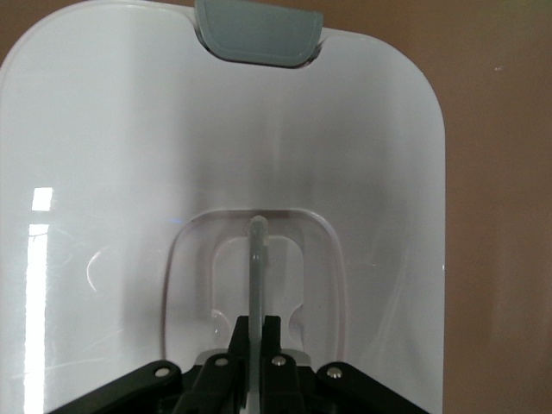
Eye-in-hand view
Who is nearer to the camera, the grey clip near (256,35) or the spot at (446,122)?
grey clip near (256,35)
Pick the farther one: the spot at (89,220) or the spot at (322,197).
spot at (322,197)
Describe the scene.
A black gripper reaches in from the bottom edge over a shiny white plastic lid or container with rounded corners. The white surface has a recessed area near the gripper and a grey-green latch-like piece at the top. It rests on a plain brown surface, and bright light reflects off its left side.
Say whether the white lid near (103,172) is located less than 0.1 metres from the camera that shot this.
No.
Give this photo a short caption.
Gripper over a white plastic lid
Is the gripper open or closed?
The gripper looks closed or nearly closed.
